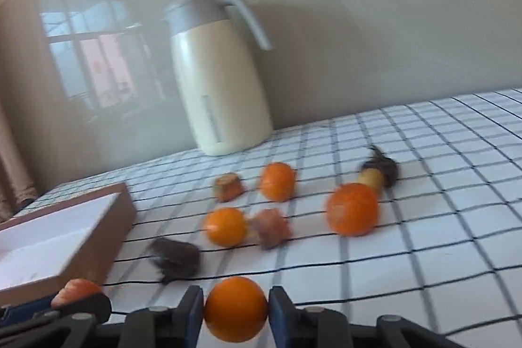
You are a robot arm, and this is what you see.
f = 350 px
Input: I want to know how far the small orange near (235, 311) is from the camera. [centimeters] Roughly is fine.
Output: 13 cm, roughly.
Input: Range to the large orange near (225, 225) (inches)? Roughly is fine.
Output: Somewhere near 11 in.
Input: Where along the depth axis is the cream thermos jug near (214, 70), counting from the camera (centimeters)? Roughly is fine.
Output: Around 50 cm.
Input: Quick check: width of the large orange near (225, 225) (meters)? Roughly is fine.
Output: About 0.03 m across.
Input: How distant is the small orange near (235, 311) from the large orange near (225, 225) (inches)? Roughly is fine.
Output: Roughly 6 in in a straight line.
